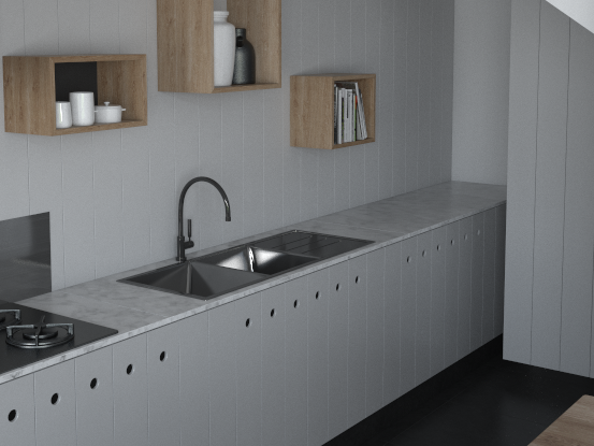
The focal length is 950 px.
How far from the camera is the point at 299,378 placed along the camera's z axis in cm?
387

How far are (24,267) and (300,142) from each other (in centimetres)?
165

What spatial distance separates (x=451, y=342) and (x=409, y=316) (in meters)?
0.52

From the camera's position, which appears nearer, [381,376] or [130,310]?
[130,310]

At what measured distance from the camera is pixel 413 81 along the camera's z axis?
556 cm

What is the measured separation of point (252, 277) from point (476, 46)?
2.79 m

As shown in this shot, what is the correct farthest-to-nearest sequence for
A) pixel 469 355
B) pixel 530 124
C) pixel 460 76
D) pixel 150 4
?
pixel 460 76
pixel 469 355
pixel 530 124
pixel 150 4

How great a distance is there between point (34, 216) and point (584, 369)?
115 inches

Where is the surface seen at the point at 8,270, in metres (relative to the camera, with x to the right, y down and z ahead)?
(-1.01, 0.16, 3.31)

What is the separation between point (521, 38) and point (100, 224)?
2403 millimetres

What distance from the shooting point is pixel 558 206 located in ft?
15.9

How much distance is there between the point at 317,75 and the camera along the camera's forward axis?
453 centimetres

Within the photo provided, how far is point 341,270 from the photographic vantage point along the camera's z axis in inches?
159

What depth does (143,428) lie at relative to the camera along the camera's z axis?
3144 mm

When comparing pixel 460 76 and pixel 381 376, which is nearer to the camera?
pixel 381 376

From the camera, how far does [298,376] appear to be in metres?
3.86

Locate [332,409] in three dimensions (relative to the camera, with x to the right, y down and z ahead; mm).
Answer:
(151, 784, 4107)

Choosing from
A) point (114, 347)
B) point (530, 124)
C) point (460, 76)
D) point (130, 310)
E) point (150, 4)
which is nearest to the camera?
point (114, 347)

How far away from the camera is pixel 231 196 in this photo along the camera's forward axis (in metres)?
4.29

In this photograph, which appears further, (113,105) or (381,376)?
(381,376)

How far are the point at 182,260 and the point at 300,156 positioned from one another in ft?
3.32

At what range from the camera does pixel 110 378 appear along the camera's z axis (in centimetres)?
299

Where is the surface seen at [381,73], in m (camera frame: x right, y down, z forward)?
(0.47, -0.83, 5.26)
